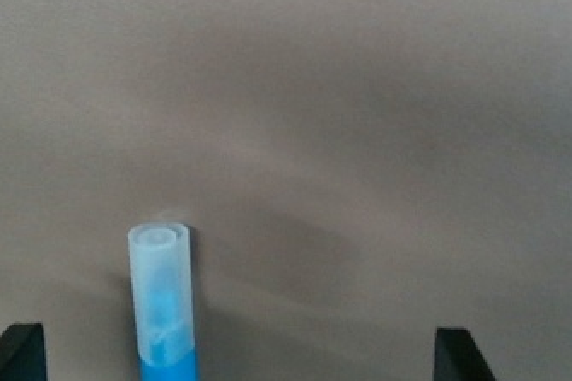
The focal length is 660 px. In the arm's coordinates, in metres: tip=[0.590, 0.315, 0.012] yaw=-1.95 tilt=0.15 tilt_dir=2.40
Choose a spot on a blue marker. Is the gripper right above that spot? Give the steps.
Blue marker: at (166, 376)
Spot straight below the gripper: (254, 305)
Error right in the picture ≈ -0.023 m
Error up in the picture ≈ -0.017 m
Picture right, in the arm's axes = (cos(yaw), sin(yaw)) = (cos(-1.95), sin(-1.95)) = (-0.370, -0.929)
Picture up, in the arm's axes = (-sin(yaw), cos(yaw)) = (0.929, -0.370)
Move = error right * picture right + error up * picture up = -0.023 * (-0.370, -0.929) + (-0.017) * (0.929, -0.370) = (-0.007, 0.028) m
Goal = tip + move = (0.590, 0.315) + (-0.007, 0.028) = (0.583, 0.343) m
Distance to move = sqrt((-0.007)^2 + 0.028^2) = 0.029 m
Lined up (within 0.02 m)? 0.029 >= 0.02, so no
